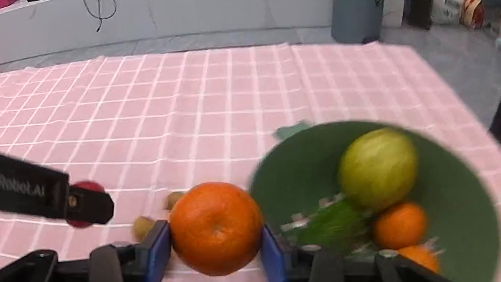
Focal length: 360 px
Measured from the camera, the farther of the pink checked cloth and the green bowl is the pink checked cloth.
A gripper closing on the orange seen at (215,223) needs an opening of about 3.6 centimetres.
